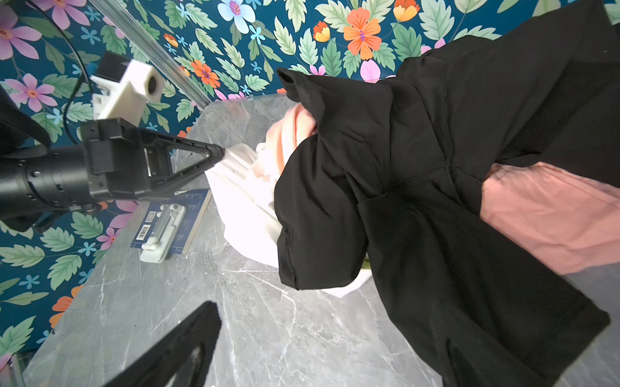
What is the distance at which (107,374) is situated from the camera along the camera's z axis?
351 mm

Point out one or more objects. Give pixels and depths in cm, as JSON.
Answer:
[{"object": "booklet", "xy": [191, 211], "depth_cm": 45.3}]

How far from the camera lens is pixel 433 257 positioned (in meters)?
0.206

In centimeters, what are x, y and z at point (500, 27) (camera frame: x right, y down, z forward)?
(26.1, -22.1, 32.0)

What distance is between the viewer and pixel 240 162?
0.260m

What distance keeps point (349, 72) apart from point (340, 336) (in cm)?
45.3

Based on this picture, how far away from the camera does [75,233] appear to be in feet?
1.779

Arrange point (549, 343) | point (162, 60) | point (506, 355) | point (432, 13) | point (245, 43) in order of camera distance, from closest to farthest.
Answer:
point (506, 355) → point (549, 343) → point (432, 13) → point (245, 43) → point (162, 60)

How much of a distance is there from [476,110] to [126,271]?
0.674m

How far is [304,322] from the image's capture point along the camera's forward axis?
0.267 metres

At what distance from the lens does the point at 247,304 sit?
310 mm

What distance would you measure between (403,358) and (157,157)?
0.316 m

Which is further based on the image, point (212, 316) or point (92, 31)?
point (92, 31)

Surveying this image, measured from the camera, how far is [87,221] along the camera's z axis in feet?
1.831

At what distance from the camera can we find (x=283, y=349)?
0.263m

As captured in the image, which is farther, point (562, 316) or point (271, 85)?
point (271, 85)

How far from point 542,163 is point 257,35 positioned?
1.774 feet

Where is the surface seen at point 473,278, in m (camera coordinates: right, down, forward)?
(0.135, 0.078, 0.197)
